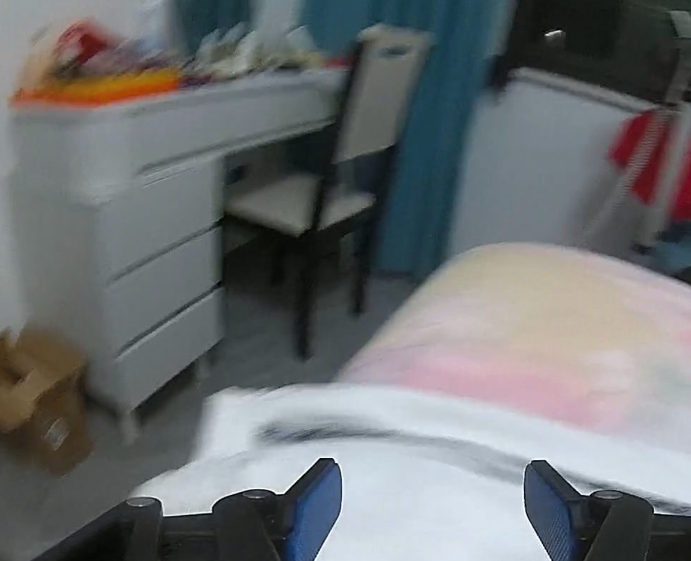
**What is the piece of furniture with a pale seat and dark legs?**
A chair

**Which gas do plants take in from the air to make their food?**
Plants take in carbon dioxide to make their food.

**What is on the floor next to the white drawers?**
An open cardboard box is on the floor next to the white drawers.

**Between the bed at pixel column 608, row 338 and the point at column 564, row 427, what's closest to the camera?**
point at column 564, row 427

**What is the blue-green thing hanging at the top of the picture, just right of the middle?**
It is a curtain.

